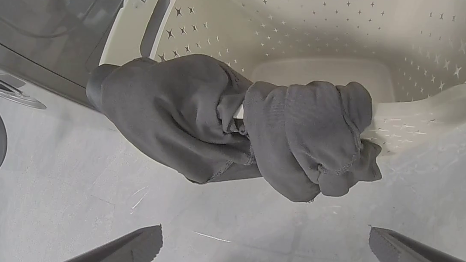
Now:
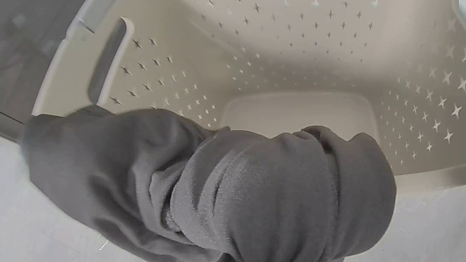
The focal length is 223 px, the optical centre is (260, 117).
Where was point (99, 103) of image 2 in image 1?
[151, 57]
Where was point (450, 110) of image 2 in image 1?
[452, 71]
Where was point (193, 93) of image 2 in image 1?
[225, 57]
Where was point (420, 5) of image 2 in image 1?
out of view
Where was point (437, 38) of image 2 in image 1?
[443, 6]
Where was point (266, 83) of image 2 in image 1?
[291, 50]
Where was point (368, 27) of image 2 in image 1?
out of view
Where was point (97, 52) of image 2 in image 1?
[148, 18]
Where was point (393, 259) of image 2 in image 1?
[402, 217]
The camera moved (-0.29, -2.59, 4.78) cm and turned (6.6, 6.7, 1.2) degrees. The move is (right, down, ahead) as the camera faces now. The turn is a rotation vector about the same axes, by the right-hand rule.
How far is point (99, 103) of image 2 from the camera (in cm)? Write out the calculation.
In image 1: (151, 57)
Lens distortion: too large to triangulate
Depth by eye ≈ 19.8 cm
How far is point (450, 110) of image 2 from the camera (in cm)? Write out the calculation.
In image 1: (452, 71)
Lens distortion: too large to triangulate
Depth by eye ≈ 19.5 cm
